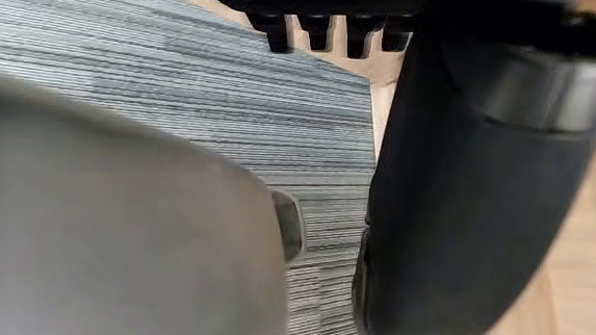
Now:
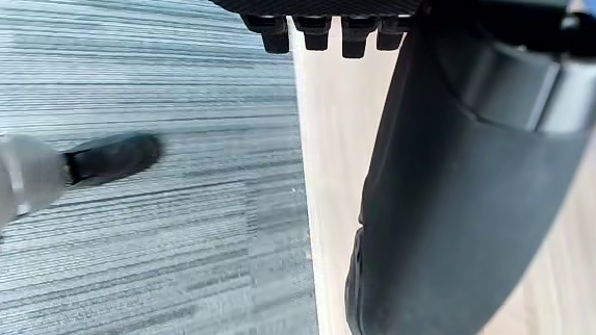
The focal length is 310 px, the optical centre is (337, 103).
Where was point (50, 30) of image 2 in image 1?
[134, 76]
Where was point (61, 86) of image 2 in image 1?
hidden
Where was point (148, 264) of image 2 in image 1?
out of view
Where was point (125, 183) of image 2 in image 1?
hidden
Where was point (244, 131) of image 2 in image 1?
[322, 202]
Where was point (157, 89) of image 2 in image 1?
[237, 149]
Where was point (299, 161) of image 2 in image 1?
hidden
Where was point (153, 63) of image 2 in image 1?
[235, 119]
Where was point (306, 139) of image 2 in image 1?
hidden
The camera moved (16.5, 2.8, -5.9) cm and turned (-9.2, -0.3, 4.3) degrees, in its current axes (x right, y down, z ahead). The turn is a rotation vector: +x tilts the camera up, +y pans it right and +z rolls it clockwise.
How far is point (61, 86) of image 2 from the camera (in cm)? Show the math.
In image 1: hidden, so can't triangulate
Depth ≈ 48.3 cm
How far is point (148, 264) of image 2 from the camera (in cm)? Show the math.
In image 1: out of view, so can't triangulate
Depth ≈ 49.1 cm
